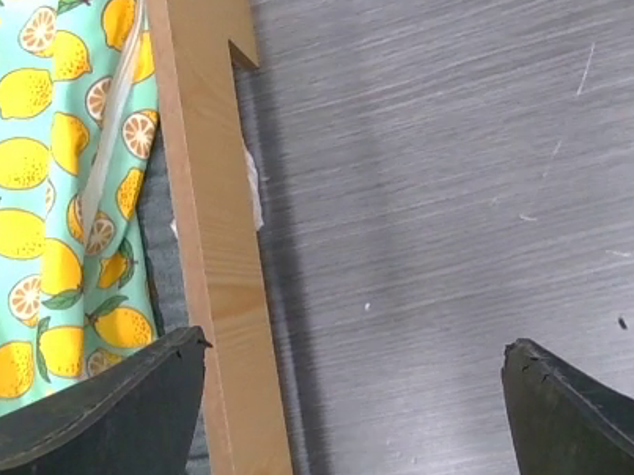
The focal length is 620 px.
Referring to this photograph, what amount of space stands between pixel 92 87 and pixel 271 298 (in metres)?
0.150

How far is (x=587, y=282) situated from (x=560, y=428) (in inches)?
8.70

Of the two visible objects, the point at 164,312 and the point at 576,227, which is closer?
the point at 164,312

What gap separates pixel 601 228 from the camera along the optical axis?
0.303 metres

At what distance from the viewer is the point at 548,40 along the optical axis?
31.6 centimetres

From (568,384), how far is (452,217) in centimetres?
22.2

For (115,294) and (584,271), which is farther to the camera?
(584,271)

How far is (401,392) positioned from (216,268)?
0.134 meters

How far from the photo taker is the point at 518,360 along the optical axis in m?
0.134

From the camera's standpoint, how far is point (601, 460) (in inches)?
3.38

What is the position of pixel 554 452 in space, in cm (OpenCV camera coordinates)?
(4.3, 3.9, 10.7)

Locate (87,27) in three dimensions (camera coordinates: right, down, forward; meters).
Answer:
(-0.084, -0.077, 0.237)

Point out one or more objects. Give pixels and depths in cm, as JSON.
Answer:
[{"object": "foot rail", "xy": [211, 213], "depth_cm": 25.3}]

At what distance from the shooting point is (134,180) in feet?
0.859

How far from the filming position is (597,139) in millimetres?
306

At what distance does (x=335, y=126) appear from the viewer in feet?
1.124

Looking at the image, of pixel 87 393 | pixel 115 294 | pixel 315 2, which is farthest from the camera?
pixel 315 2

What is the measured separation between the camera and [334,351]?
33.3 cm
